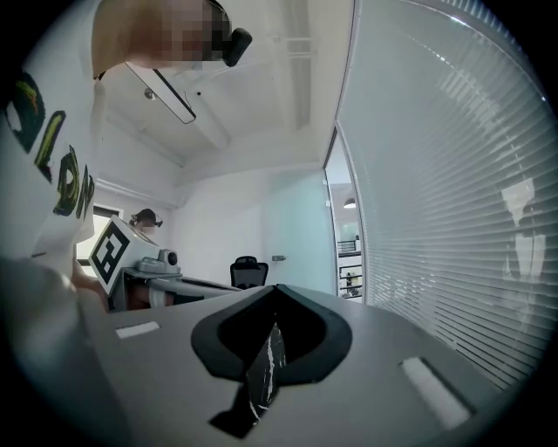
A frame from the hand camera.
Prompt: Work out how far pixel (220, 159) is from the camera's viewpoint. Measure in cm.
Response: 243.4cm.

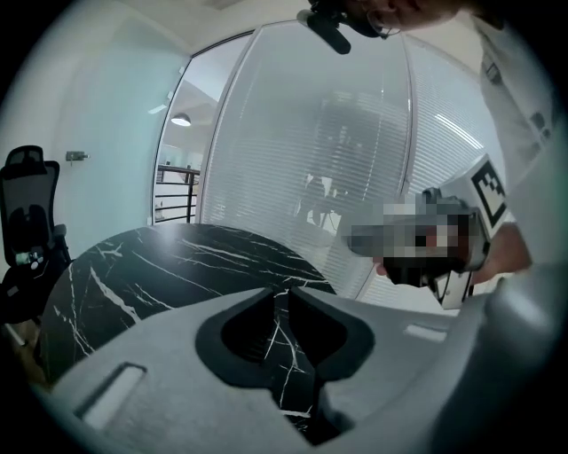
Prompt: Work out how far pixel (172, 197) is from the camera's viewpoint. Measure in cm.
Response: 163.4cm.

